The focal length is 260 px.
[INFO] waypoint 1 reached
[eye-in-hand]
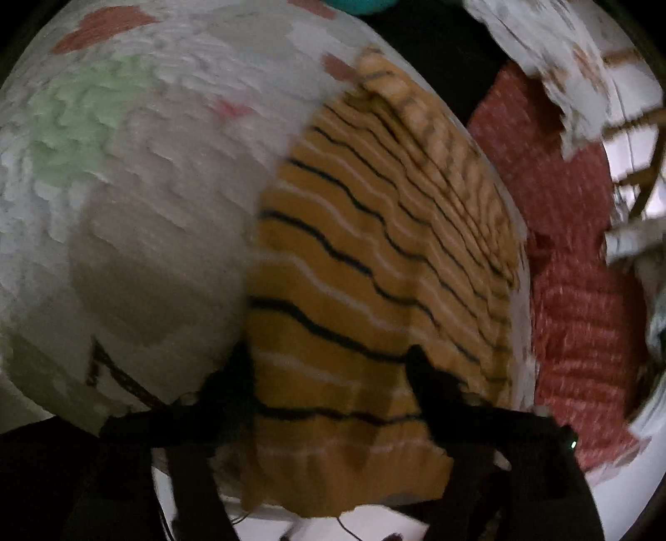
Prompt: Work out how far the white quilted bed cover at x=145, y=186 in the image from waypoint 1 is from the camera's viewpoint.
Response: approximately 7.2 cm

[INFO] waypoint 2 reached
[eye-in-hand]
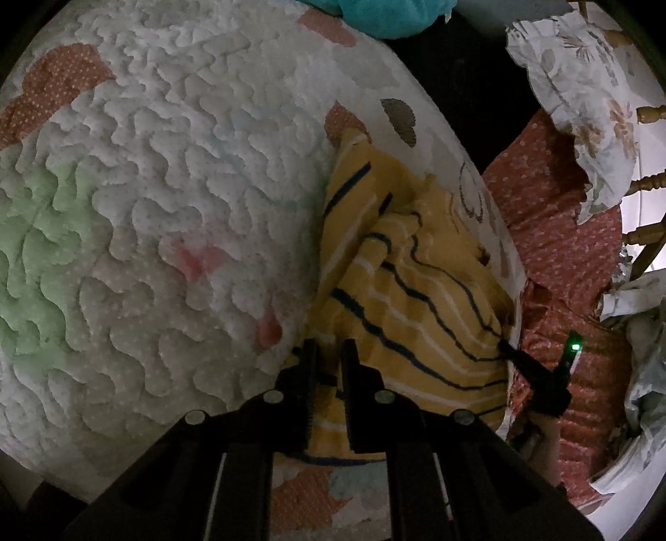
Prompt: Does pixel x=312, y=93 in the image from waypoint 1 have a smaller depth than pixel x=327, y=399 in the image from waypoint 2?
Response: nope

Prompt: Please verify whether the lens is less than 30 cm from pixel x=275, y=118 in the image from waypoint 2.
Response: yep

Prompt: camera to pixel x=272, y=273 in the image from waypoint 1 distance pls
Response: approximately 10.0 cm

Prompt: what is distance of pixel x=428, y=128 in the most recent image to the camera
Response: approximately 31.3 cm

